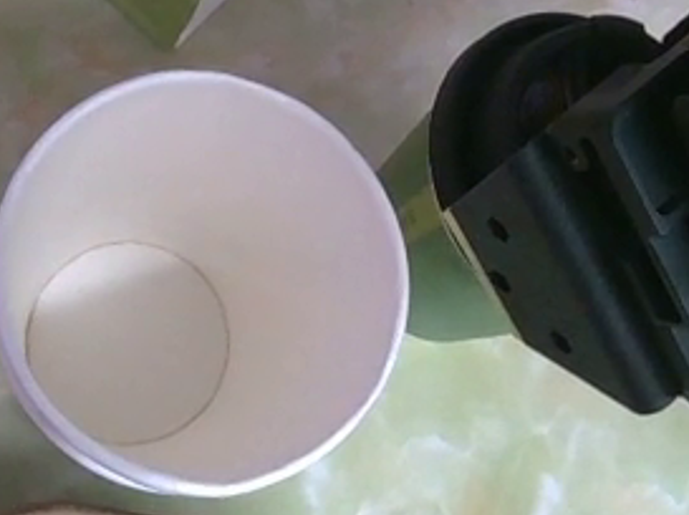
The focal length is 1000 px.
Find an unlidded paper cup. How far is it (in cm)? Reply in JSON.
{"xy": [200, 278], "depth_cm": 31.2}
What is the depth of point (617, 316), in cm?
18.6
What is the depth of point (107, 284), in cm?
30.2
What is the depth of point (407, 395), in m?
0.347
